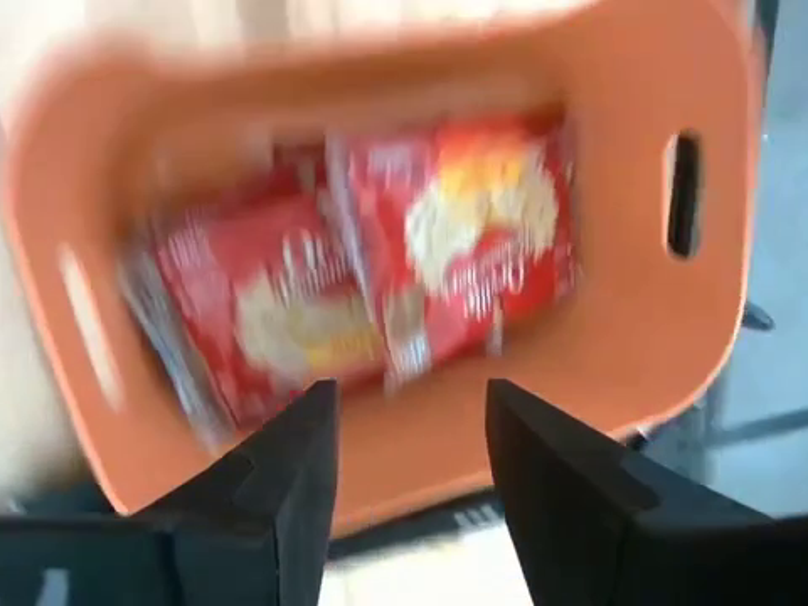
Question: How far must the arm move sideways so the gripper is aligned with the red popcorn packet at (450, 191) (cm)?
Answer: Approximately 3.0 centimeters to the right.

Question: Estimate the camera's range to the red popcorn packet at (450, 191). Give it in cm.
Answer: Approximately 26.5 centimeters.

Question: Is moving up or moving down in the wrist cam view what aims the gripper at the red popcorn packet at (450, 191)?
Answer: That's a move up.

